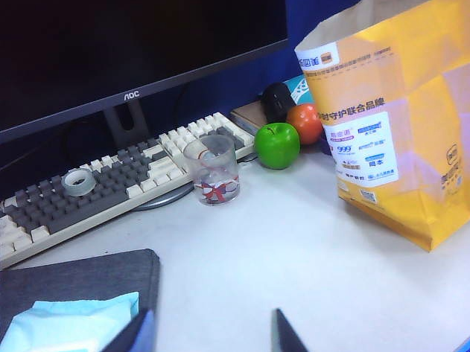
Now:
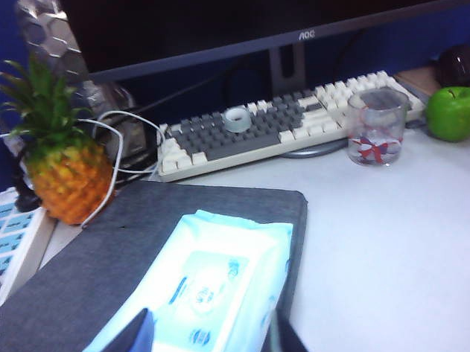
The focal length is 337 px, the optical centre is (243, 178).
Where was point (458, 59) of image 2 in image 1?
[275, 96]
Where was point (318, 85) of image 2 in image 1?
[161, 133]
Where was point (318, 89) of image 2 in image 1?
[162, 137]
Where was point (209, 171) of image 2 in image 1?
[54, 244]
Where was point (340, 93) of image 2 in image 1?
[182, 138]
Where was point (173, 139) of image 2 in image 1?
[6, 217]
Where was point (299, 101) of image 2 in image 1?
[145, 151]
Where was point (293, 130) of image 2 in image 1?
[140, 183]
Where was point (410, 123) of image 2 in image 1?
[247, 156]
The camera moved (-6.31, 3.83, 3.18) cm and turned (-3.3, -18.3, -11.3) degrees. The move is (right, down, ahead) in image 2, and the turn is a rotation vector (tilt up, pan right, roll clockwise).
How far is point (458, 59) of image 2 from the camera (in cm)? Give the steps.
Same point in image 1: (275, 96)
Lens distortion: small
With the camera's turn undone = (275, 96) rotated by (3.3, 18.3, 11.3) degrees = (412, 86)
Parallax in x = 412 - 458 = -46 px
Pixels from centre = 412 - 243 = 169 px
Depth = (focal length * move right - pixels from centre * move ahead) / parallax = (337 * (-6.31) - 169 * 3.18) / (-46) = (-2126.47 - 537.42) / (-46) = -2663.89 / (-46) = 57.9 cm
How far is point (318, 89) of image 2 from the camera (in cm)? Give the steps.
Same point in image 1: (162, 137)
Lens distortion: small
With the camera's turn undone = (162, 137) rotated by (3.3, 18.3, 11.3) degrees = (282, 114)
Parallax in x = 282 - 318 = -36 px
Pixels from centre = 282 - 243 = 39 px
Depth = (focal length * move right - pixels from centre * move ahead) / parallax = (337 * (-6.31) - 39 * 3.18) / (-36) = (-2126.47 - 124.02) / (-36) = -2250.49 / (-36) = 62.5 cm
